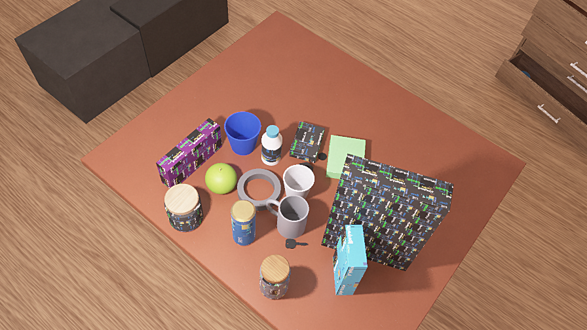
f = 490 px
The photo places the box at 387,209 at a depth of 0.94 m.
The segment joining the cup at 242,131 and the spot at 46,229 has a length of 1.18 m.
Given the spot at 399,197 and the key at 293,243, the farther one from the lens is the key at 293,243.
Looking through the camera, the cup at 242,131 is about 1.30 m away.
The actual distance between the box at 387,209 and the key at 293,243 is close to 0.29 m.
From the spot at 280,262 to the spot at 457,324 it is 1.20 m.
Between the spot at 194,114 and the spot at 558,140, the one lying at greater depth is the spot at 558,140.
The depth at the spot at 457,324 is 1.92 m.
